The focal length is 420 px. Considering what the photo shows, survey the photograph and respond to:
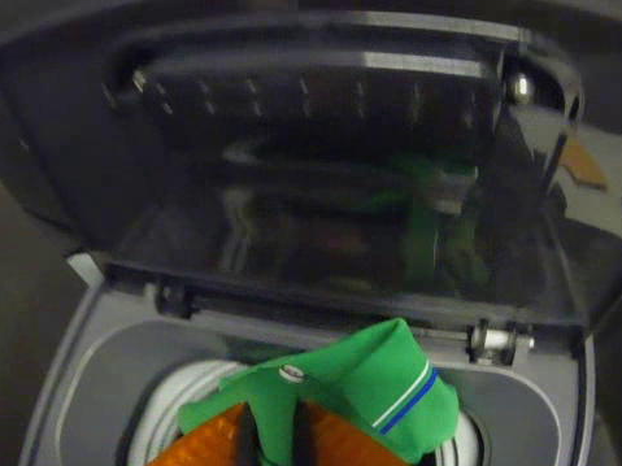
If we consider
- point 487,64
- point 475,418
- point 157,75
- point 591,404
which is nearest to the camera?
point 487,64

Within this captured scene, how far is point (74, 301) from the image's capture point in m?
0.325

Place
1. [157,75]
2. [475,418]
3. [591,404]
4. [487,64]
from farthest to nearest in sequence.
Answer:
[475,418] → [591,404] → [157,75] → [487,64]

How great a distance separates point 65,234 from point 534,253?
339mm

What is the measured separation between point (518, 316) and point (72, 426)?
0.332 metres

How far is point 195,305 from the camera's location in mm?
308

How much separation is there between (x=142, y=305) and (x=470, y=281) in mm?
242

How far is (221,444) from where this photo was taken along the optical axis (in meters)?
0.110

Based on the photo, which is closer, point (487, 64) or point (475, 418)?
point (487, 64)

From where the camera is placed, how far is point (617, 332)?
0.236 meters

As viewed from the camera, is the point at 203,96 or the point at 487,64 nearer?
the point at 487,64

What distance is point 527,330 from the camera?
26.8cm

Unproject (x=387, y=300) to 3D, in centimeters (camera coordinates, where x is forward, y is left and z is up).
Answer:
(27.3, -5.1, -5.1)

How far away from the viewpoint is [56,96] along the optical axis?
196 mm

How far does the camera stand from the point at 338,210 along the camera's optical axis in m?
0.222

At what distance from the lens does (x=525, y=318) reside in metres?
0.260

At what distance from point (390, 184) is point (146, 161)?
0.135 m

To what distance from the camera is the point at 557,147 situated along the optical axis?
0.166 m

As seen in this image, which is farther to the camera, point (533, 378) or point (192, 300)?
point (192, 300)

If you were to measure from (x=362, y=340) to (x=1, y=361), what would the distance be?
0.282 metres

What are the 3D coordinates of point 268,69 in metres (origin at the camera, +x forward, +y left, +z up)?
(0.168, 0.018, 0.081)

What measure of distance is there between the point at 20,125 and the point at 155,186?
0.111 m

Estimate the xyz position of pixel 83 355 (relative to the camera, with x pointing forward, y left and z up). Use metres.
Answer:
(0.276, 0.173, -0.110)
